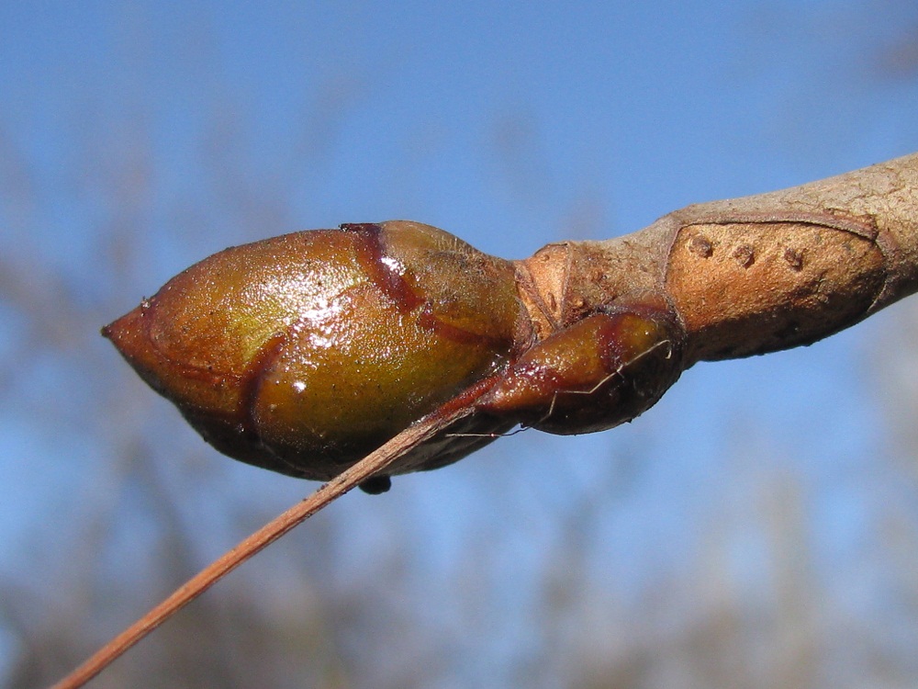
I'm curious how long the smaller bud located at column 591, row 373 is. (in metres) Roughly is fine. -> ~0.01m.
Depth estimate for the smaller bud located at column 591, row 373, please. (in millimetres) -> ~73mm.
